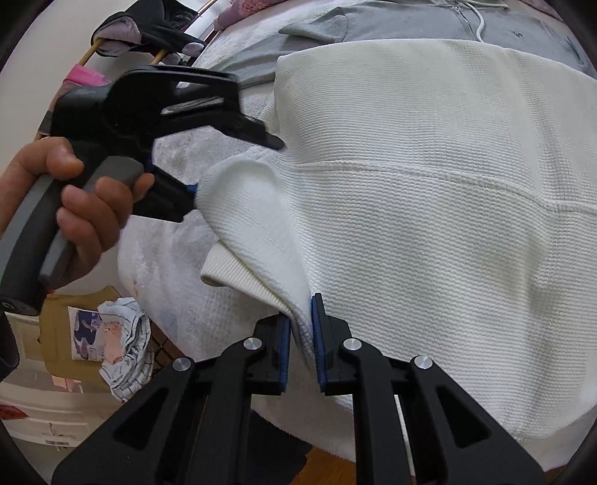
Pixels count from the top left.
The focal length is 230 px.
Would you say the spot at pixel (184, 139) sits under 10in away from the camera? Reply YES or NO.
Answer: NO
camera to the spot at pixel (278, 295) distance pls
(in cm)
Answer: The spot at pixel (278, 295) sits about 11.6cm away.
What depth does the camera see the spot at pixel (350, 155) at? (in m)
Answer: The camera is 0.166m from the spot at pixel (350, 155).
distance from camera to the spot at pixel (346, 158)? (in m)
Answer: That's 0.167m.
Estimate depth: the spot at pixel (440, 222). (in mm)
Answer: Roughly 132mm.
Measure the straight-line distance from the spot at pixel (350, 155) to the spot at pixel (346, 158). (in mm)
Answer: ~4mm
